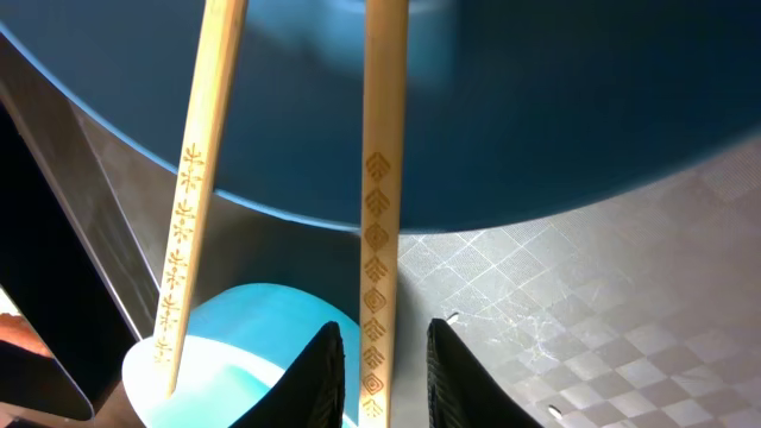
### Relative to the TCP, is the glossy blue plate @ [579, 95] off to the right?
Yes

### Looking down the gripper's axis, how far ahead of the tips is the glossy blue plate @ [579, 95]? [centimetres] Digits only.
1.2

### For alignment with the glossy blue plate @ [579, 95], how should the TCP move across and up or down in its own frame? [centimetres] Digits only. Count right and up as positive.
(4.3, 6.0)

